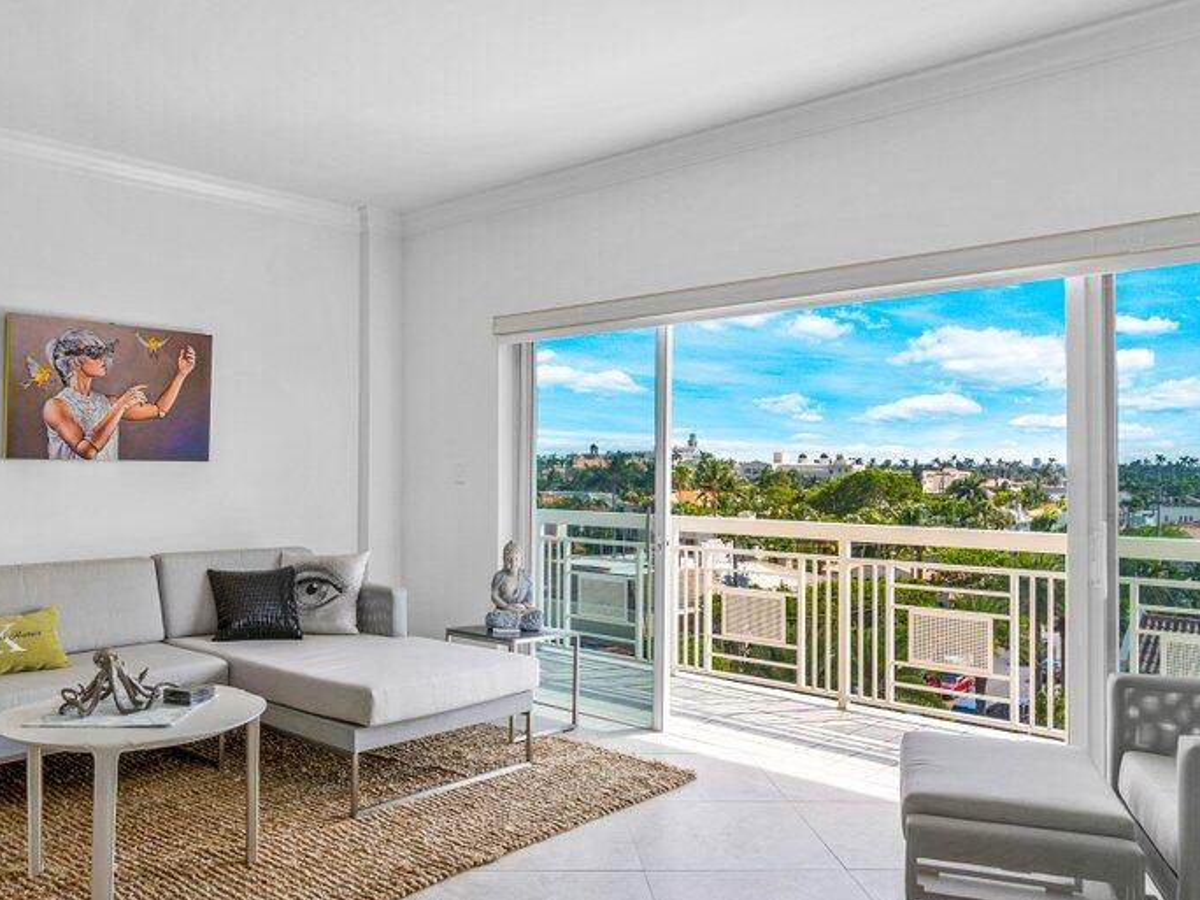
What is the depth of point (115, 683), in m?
2.84
